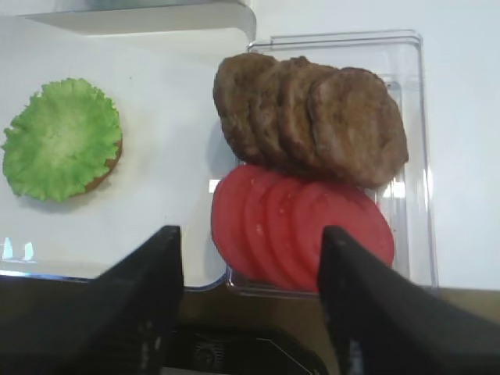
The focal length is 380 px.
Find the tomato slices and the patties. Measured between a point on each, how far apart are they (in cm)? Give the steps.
Tomato slices: at (301, 235), depth ≈ 25.2 cm
Patties: at (316, 119), depth ≈ 25.8 cm
Gap in the image plane ≈ 7.8 cm
Depth gap = 25.8 − 25.2 = 0.6 cm
Straight-line distance = √(gap in the image plane² + depth gap²) = √(7.8² + 0.6²) = 7.8 cm
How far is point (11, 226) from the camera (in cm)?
34.8
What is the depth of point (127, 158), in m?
0.35
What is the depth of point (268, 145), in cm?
26.7
